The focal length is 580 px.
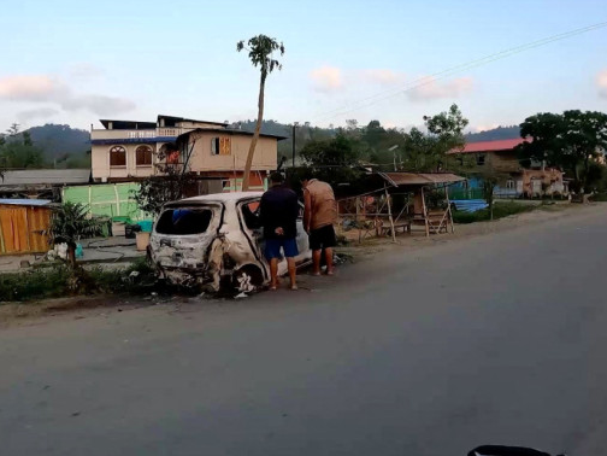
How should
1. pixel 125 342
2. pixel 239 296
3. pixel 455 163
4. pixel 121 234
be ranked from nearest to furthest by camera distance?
pixel 125 342, pixel 239 296, pixel 121 234, pixel 455 163

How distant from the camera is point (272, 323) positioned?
22.2ft

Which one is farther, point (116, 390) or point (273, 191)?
point (273, 191)

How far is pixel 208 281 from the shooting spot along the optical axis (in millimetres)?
8398

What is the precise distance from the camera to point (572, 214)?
3197 centimetres

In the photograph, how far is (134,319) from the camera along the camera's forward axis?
7383 millimetres

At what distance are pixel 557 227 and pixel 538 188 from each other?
144 ft

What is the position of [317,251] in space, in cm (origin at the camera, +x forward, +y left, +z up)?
(1033, -25, -41)

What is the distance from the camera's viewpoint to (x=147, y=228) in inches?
1035

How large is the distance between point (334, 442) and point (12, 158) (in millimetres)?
63706

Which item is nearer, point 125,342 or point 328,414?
point 328,414

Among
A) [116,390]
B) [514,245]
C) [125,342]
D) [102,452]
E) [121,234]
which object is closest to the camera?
[102,452]

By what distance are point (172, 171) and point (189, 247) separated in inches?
326

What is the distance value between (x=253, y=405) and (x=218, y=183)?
2887cm

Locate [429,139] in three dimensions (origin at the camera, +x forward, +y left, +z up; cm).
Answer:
(4202, -907, 638)

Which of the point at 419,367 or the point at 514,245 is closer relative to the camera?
the point at 419,367

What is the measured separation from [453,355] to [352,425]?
1824 mm

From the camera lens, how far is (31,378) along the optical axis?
507 centimetres

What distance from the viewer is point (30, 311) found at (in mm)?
8159

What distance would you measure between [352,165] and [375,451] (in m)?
30.0

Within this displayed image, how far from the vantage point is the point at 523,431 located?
12.1 feet

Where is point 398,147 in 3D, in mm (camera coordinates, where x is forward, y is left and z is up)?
(51860, -8404, 7121)

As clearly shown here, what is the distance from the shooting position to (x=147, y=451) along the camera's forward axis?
11.7 feet
